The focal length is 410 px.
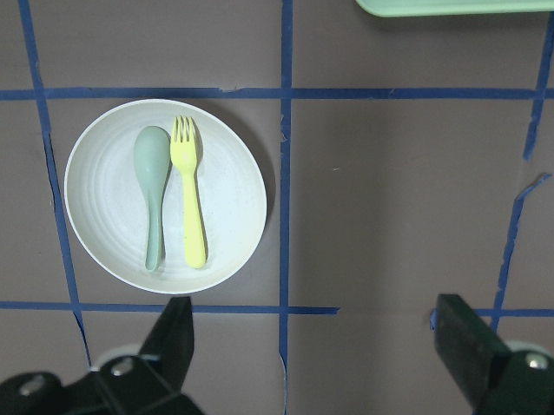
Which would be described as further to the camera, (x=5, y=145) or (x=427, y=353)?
(x=427, y=353)

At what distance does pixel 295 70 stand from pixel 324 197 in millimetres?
127

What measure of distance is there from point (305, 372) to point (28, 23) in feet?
1.52

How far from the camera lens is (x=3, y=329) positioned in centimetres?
48.4

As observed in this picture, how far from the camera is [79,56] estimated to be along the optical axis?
385mm

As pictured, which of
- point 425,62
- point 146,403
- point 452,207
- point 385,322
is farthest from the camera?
point 385,322

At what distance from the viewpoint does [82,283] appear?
46.0 centimetres

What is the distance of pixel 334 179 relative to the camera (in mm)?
409

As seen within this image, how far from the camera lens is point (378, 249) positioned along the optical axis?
0.43 meters

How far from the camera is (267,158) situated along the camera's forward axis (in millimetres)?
407

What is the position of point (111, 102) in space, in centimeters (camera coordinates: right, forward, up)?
(-16.1, 39.7, 10.3)

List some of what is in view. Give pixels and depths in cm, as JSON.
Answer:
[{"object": "spoon", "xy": [153, 190], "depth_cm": 40.5}, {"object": "fork", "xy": [192, 207], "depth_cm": 41.2}, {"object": "plate", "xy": [229, 199], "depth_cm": 41.9}]

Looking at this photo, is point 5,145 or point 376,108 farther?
point 5,145

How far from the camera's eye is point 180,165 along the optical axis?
0.39 m

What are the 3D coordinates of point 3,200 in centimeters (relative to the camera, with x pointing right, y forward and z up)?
(-28.9, 43.3, 0.8)

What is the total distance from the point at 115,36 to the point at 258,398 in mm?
430

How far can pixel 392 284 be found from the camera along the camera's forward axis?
0.44 meters

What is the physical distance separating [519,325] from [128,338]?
0.45m
